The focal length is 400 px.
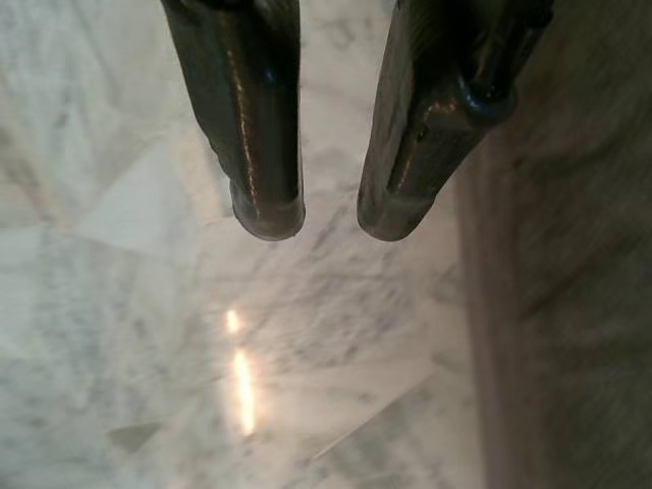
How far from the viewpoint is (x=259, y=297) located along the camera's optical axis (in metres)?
0.761

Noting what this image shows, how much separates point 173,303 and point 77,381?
0.313 metres

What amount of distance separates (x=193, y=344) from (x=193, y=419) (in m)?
0.176

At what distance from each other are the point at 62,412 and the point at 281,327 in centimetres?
57.1

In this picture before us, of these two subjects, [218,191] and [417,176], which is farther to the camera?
[218,191]

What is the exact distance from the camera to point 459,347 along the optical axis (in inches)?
29.96

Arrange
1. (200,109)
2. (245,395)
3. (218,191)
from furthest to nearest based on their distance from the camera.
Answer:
(245,395), (218,191), (200,109)

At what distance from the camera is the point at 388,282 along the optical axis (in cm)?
71.5

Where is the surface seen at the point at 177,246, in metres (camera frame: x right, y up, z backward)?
(-0.289, -0.007, -0.767)

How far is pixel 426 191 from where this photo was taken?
7.7 cm

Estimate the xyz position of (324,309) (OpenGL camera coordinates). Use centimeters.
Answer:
(-1.0, -12.3, -74.6)

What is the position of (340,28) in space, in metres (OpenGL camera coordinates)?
(0.016, 0.328, -0.615)

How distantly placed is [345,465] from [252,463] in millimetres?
202

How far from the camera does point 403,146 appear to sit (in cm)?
6.6

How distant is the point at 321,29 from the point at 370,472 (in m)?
0.845

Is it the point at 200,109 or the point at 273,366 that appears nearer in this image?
the point at 200,109

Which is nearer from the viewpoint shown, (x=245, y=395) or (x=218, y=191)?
(x=218, y=191)

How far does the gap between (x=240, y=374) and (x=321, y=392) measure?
166 mm

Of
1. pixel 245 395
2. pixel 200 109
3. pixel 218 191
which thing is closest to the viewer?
pixel 200 109

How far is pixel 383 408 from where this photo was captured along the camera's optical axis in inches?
31.55

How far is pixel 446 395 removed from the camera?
0.793m

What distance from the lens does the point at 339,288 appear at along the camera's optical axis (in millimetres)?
728

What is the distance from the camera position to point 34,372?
88.4 centimetres
